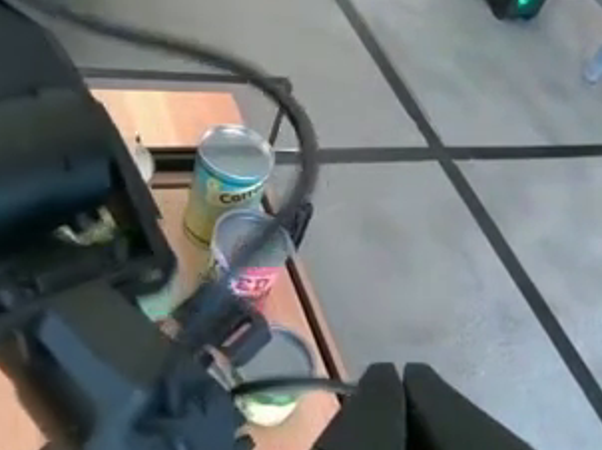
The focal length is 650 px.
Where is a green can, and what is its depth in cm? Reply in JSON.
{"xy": [236, 154], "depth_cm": 56.7}
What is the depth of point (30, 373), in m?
0.23
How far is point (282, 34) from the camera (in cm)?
270.6
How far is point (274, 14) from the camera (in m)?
2.79
